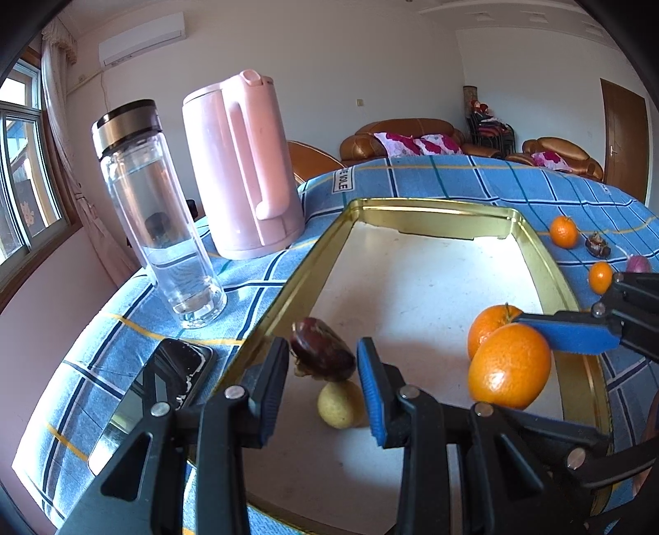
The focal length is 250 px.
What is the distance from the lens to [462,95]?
2.840 metres

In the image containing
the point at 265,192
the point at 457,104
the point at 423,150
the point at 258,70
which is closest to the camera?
the point at 265,192

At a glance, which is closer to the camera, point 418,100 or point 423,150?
point 423,150

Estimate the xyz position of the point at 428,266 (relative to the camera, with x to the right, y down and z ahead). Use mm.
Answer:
(103, -15, 228)

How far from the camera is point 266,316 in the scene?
144 millimetres

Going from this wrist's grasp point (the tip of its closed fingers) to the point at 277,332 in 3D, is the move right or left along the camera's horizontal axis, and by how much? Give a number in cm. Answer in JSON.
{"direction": "left", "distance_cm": 2.8}

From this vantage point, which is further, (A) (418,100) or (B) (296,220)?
(A) (418,100)

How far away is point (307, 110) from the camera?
83.28 inches

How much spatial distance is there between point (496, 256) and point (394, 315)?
0.143 metres

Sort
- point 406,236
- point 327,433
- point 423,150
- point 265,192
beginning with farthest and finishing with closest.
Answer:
point 423,150 > point 406,236 > point 265,192 > point 327,433

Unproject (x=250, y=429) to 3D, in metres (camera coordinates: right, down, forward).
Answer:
(-0.022, 0.046, 0.066)

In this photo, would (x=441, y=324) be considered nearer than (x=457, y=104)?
Yes

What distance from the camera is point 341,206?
0.360 m

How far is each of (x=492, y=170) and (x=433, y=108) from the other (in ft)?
11.739

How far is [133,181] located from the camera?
0.484 feet

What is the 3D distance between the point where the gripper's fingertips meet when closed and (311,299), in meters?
0.073

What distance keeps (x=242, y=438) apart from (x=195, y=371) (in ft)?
0.419

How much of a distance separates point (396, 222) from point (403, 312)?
0.131 m

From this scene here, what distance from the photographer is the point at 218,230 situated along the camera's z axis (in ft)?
1.006

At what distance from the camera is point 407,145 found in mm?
2084

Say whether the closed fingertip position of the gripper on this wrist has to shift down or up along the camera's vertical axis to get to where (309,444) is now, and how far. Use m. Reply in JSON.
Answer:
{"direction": "down", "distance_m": 0.054}

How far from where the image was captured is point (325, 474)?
10.1cm

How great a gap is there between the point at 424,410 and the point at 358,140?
8.803ft

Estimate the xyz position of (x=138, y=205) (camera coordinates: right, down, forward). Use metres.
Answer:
(-0.149, -0.061, 0.157)

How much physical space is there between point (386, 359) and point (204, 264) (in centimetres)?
18.2

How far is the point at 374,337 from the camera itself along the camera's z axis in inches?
6.79

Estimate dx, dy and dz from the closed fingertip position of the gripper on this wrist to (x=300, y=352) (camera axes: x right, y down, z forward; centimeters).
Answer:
(-0.9, -0.4, -2.5)
